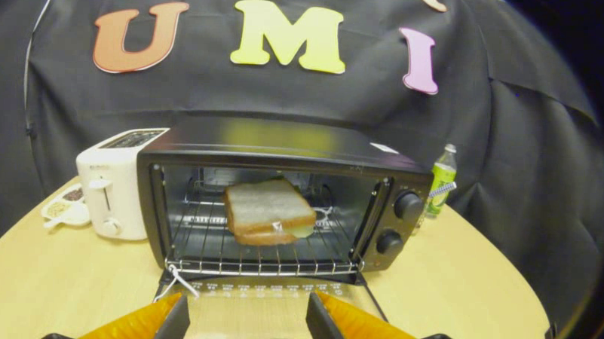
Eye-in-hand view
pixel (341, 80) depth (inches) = 27.0
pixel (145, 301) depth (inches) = 7.3
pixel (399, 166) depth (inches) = 10.0
